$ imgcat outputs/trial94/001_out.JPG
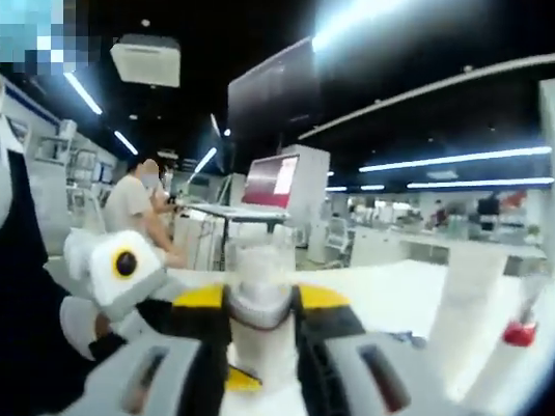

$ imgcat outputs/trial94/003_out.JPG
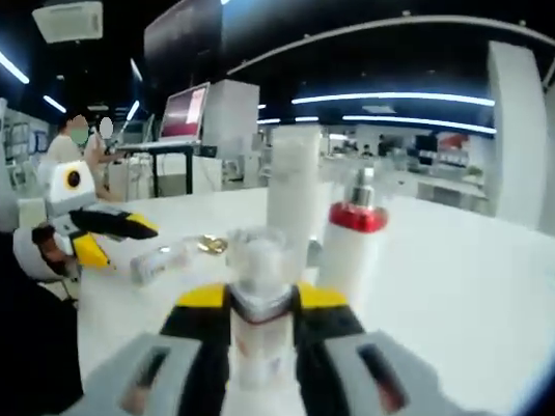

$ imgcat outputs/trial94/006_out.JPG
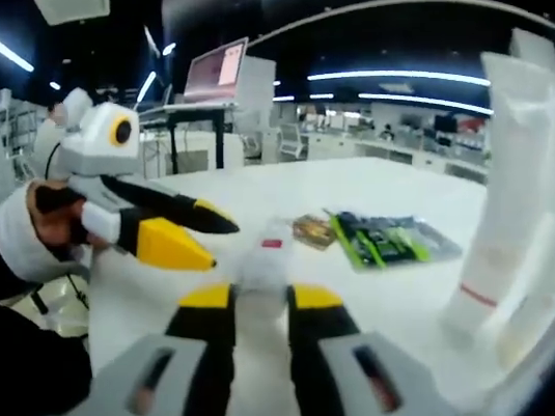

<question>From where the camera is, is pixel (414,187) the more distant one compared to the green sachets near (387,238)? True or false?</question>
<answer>True</answer>
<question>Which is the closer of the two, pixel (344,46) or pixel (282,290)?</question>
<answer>Pixel (282,290)</answer>
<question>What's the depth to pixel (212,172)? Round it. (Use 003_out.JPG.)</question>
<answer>2.2 m</answer>
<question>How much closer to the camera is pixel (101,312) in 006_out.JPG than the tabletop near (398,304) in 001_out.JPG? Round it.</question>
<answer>0.3 m</answer>
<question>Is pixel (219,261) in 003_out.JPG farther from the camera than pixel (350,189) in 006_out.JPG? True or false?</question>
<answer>False</answer>
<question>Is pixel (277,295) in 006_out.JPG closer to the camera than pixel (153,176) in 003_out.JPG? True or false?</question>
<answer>True</answer>
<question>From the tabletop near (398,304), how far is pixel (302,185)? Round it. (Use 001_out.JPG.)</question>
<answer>4.6 m</answer>
